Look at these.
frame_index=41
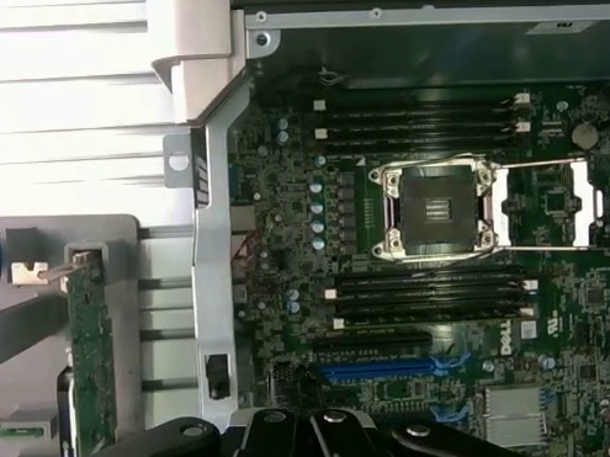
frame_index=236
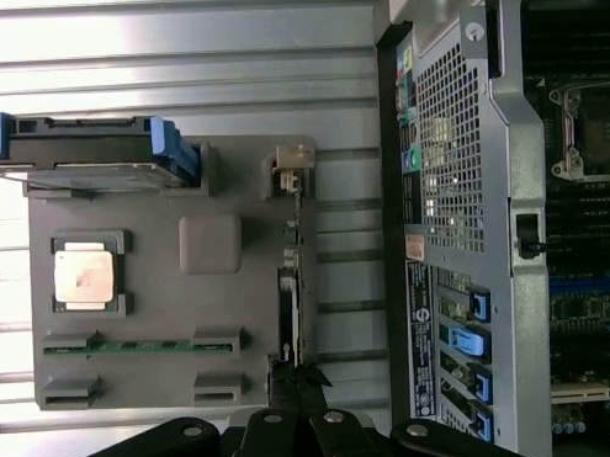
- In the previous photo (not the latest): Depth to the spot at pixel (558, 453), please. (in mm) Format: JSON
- {"answer_mm": 385}
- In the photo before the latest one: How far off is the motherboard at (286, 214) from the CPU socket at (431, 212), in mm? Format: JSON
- {"answer_mm": 107}
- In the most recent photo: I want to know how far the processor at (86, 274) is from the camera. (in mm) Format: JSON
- {"answer_mm": 342}
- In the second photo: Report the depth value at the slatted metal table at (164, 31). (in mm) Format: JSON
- {"answer_mm": 367}
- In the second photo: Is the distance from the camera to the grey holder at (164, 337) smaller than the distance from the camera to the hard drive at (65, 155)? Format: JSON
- {"answer": false}
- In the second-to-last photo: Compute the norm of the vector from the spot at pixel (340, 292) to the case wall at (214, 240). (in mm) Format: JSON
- {"answer_mm": 160}
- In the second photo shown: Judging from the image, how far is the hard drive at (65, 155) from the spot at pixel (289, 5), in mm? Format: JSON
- {"answer_mm": 235}
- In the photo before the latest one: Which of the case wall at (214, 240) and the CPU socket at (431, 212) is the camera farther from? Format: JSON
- {"answer": "CPU socket"}
